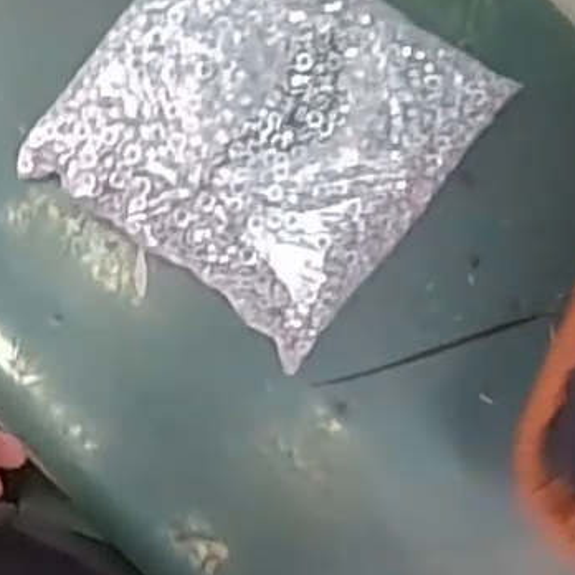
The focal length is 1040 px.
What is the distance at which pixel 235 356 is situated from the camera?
0.739 metres

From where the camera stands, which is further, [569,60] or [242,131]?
[569,60]

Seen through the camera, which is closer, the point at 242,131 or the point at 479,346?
the point at 242,131

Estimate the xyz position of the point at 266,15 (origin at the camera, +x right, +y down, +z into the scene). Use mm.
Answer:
(-14, -184, 694)

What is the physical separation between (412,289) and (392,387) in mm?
71

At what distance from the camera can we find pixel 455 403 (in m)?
0.751

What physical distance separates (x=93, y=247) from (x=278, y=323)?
138 millimetres

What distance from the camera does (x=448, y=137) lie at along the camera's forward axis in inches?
28.33

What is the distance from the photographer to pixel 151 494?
0.756 metres

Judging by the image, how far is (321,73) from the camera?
2.331ft

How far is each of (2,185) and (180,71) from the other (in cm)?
15.1

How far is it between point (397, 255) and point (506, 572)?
0.235m

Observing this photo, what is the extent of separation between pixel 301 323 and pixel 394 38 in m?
0.206

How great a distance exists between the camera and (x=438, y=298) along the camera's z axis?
29.60 inches

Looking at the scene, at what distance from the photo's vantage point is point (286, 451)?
2.467ft

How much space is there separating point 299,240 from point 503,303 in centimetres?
16.3

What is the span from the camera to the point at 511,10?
0.759 m

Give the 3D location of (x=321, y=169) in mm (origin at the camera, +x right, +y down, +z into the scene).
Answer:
(23, -79, 692)

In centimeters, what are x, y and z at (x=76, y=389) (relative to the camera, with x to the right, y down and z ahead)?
(-14.9, 7.2, 73.5)

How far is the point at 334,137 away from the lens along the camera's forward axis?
70.1 centimetres
